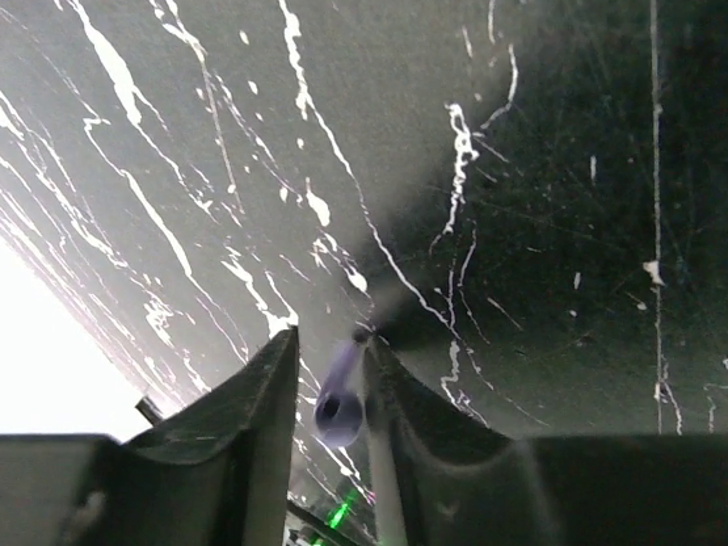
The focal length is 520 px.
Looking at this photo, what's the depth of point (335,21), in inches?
3.3 inches
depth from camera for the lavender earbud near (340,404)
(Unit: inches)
5.6 inches
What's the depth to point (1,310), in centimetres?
46.4 centimetres
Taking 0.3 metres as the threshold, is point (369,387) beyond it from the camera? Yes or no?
No
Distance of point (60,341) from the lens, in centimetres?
50.9 centimetres
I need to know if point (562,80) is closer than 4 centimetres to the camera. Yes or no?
No
